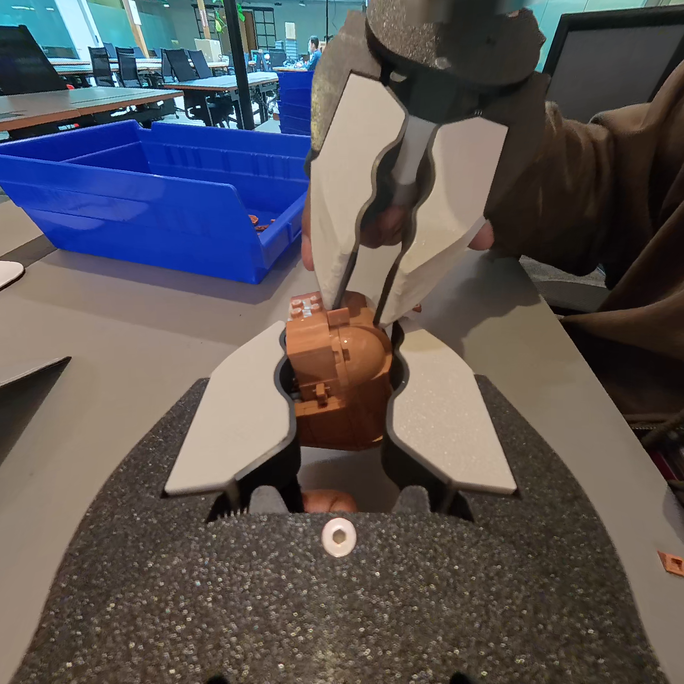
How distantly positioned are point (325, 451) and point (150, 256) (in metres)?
0.293

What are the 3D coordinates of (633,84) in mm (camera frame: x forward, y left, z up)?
(603, -613, 541)

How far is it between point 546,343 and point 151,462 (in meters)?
0.300

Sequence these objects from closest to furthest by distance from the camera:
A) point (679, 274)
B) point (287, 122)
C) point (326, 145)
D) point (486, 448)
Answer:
point (486, 448) < point (326, 145) < point (679, 274) < point (287, 122)

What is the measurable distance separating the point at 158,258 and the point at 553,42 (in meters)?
0.929

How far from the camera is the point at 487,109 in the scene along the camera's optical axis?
0.378 ft

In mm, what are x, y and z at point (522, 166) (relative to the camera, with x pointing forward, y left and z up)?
(111, -70, 68)

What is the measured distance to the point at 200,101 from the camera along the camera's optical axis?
337.1cm

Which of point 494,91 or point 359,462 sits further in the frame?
point 359,462

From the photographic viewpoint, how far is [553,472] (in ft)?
0.211

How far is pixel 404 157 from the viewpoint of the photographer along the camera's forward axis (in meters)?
0.143

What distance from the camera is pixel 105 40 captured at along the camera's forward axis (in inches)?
189.40

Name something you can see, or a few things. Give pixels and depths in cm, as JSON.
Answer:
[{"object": "grey table", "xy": [122, 333], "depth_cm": 25.0}, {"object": "small raised brick", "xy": [338, 316], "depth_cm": 10.6}, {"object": "blue bin", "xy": [155, 207], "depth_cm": 26.1}, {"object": "brown sleeve", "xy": [577, 192], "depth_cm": 24.6}, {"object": "rounded lego model", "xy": [338, 373], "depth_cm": 10.1}]

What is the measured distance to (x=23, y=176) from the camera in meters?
0.273

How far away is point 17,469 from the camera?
167mm

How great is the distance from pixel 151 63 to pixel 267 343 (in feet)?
22.103

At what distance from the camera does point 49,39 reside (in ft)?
14.723

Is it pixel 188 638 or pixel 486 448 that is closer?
pixel 188 638
